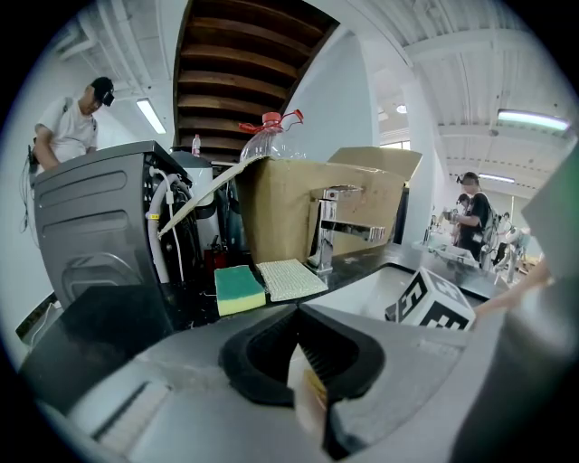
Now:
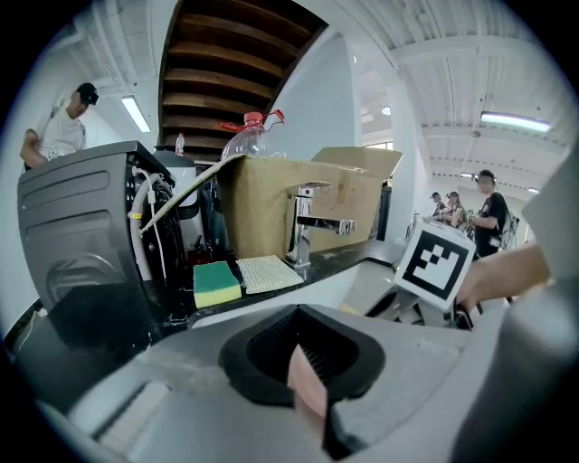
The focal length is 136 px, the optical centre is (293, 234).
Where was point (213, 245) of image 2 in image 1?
[229, 244]
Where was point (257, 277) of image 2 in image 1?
[281, 283]
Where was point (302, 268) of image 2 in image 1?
[324, 273]
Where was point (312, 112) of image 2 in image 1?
[328, 112]
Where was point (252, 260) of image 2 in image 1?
[274, 265]
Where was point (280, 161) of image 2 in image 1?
[303, 163]
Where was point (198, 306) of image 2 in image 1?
[221, 313]
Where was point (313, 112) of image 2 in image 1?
[329, 112]
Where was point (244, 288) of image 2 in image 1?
[269, 296]
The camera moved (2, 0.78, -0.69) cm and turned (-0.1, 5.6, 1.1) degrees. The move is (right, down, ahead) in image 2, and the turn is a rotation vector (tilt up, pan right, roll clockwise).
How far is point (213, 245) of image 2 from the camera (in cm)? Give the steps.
Same point in image 1: (229, 244)
Lens distortion: too large to triangulate
Depth by eye ~ 113.4 cm
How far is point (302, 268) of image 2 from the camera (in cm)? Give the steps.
Same point in image 1: (324, 273)
Lens distortion: small
Without the rotation = (324, 273) rotated by (0.1, -5.6, -1.1) degrees = (311, 272)
Shift in x = 311 - 302 = 9 px, too small to triangulate
Depth by eye ~ 28.8 cm
